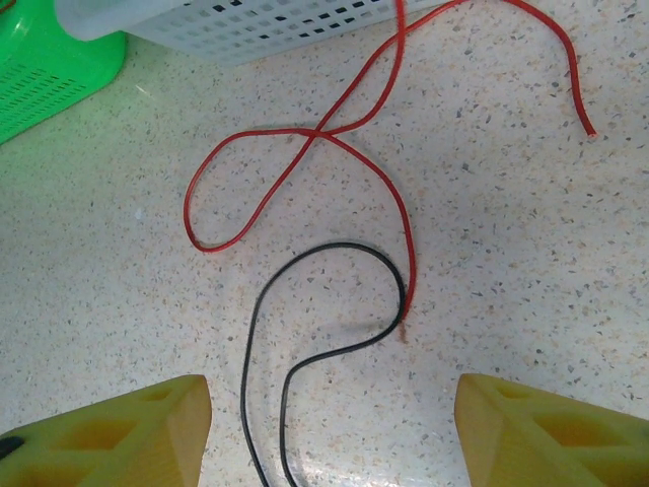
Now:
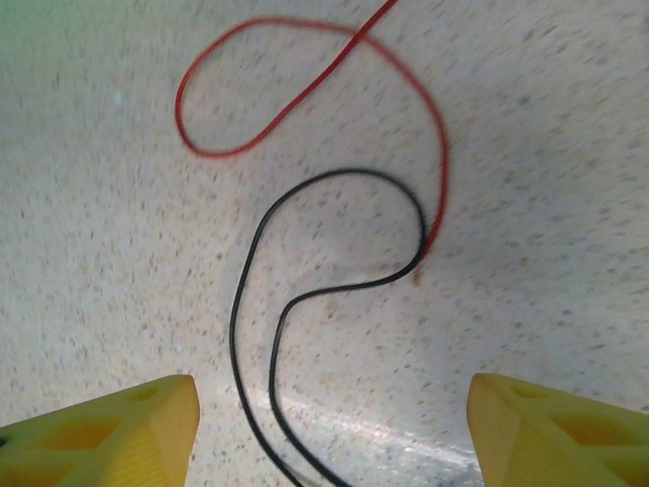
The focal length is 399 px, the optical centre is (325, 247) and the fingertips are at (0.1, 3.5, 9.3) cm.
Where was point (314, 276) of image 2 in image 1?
[312, 346]
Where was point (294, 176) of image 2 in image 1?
[284, 259]
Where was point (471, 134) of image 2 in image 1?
[425, 202]
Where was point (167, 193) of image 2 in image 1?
[183, 288]
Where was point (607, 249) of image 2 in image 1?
[563, 287]
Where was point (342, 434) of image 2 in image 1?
out of view
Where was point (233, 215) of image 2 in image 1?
[238, 300]
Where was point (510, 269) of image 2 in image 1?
[480, 317]
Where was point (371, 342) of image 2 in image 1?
[369, 402]
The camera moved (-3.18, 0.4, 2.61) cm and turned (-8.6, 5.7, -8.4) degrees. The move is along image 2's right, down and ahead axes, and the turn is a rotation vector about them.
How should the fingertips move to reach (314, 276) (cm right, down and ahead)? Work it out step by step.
In image 1: (312, 346)
Lens distortion: small
Without the rotation = (312, 346) rotated by (8.6, -5.7, 8.4) degrees = (263, 279)
Parallax in x = 263 - 314 = -51 px
Pixels from centre = 263 - 325 = -62 px
Depth = (focal length × move right - pixels from centre × move ahead) / parallax = (399 × (-3.18) - (-62) × 2.61) / (-51) = (-1268.82 - (-161.82)) / (-51) = -1107 / (-51) = 21.7 cm
Right of the camera = (x - centre x) × depth / focal length = (314 - 325) × 21.7 / 399 = -0.6 cm
Down from the camera = (y - centre y) × depth / focal length = (276 - 247) × 21.7 / 399 = 1.6 cm
Offset = (right, down, depth) - fingertips = (-0.6, 1.6, 21.7) - (0.1, 3.5, 9.3) = (-0.7, -1.9, 12.4) cm
Is that point where the fingertips would close? no
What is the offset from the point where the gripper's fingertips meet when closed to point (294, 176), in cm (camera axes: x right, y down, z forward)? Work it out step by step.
In image 1: (284, 259)
Lens distortion: small
Without the rotation = (284, 259) rotated by (8.6, -5.7, 8.4) degrees = (246, 190)
Parallax in x = 246 - 294 = -48 px
Pixels from centre = 246 - 325 = -79 px
Depth = (focal length × move right - pixels from centre × move ahead) / parallax = (399 × (-3.18) - (-79) × 2.61) / (-48) = (-1268.82 - (-206.19)) / (-48) = -1062.63 / (-48) = 22.1 cm
Right of the camera = (x - centre x) × depth / focal length = (294 - 325) × 22.1 / 399 = -1.7 cm
Down from the camera = (y - centre y) × depth / focal length = (176 - 247) × 22.1 / 399 = -3.9 cm
Offset = (right, down, depth) - fingertips = (-1.7, -3.9, 22.1) - (0.1, 3.5, 9.3) = (-1.8, -7.4, 12.8) cm
Is that point where the fingertips would close? no
